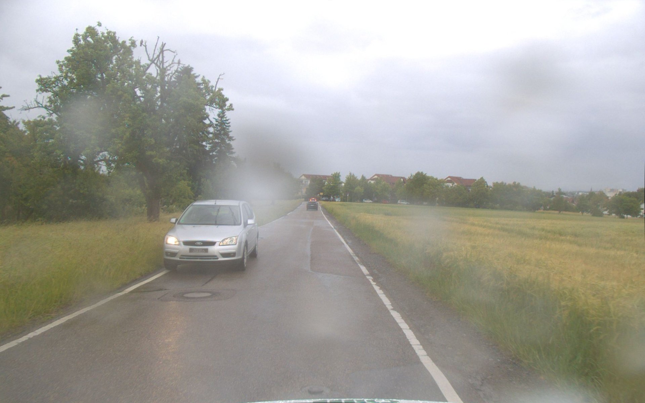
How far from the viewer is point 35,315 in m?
7.14

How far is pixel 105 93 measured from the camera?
1010 inches

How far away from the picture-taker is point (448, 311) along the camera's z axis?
7.71 meters

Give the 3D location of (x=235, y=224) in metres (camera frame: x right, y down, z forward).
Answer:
(-2.11, 0.59, 12.46)

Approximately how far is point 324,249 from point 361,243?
10.8 feet

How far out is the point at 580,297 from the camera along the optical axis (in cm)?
551

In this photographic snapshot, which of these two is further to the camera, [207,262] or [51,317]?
[207,262]

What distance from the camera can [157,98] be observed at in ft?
83.6

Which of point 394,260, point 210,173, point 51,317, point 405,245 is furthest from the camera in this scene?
point 210,173

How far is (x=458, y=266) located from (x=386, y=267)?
3.72 m

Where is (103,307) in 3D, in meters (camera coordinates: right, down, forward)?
(-3.33, 1.54, 8.05)

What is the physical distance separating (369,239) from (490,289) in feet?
41.4

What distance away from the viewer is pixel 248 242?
484 inches

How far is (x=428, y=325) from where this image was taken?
22.7 feet

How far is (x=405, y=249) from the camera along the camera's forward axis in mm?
14280

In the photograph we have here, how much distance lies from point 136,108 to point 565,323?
21159 millimetres

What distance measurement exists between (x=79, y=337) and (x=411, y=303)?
470 centimetres

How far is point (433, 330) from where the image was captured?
6742 mm

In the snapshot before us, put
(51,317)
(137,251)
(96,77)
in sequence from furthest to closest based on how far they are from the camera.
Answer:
(96,77) > (137,251) > (51,317)

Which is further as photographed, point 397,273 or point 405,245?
point 405,245

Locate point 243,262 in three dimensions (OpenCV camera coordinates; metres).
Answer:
(-1.89, 1.37, 12.12)

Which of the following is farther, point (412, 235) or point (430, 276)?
point (412, 235)

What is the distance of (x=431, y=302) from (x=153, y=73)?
21.3 m
